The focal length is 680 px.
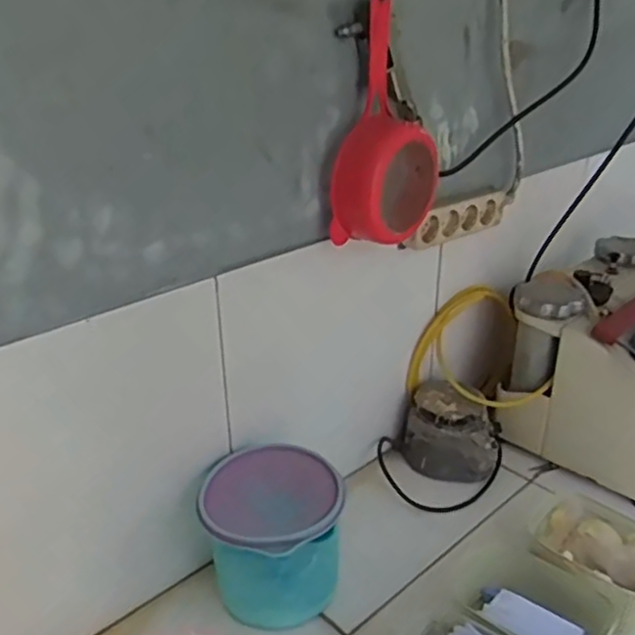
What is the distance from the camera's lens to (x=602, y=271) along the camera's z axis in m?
1.111

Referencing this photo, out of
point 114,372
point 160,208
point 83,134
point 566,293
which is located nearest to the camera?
point 83,134

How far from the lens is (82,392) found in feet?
2.693

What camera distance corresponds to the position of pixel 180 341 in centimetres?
84.3

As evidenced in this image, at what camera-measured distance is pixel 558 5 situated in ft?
3.271

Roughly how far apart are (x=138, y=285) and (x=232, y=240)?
11.3cm

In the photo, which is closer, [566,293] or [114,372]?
[114,372]

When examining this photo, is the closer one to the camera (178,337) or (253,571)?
(253,571)

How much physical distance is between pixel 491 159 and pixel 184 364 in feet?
1.743

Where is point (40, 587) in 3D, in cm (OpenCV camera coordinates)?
(-31.1, 30.6, 77.3)

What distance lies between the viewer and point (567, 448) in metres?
1.014

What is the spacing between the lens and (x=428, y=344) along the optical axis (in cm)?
106.7

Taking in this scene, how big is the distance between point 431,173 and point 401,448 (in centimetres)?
46.0

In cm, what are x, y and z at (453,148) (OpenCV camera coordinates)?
(19.1, -23.4, 95.5)

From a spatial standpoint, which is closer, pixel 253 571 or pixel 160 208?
pixel 160 208

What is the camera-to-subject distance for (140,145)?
636 mm

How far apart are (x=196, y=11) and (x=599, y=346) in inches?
25.60

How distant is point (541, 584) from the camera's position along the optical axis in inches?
30.73

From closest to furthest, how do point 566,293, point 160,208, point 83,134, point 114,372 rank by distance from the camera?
point 83,134, point 160,208, point 114,372, point 566,293

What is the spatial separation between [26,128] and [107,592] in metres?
0.532

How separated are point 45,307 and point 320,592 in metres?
0.442

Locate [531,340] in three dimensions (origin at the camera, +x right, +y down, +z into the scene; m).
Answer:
(0.317, 0.034, 0.999)

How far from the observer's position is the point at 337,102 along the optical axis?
791mm
